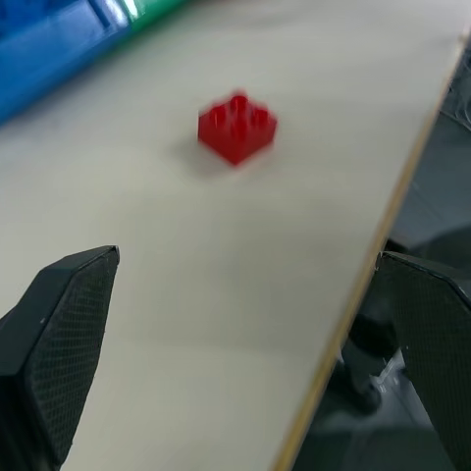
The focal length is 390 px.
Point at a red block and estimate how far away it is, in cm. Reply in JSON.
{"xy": [237, 127], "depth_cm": 20.5}
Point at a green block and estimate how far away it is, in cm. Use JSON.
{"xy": [142, 20], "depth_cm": 25.1}
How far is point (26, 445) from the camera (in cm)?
6.2
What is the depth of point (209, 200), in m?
0.194
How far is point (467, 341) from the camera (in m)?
0.068
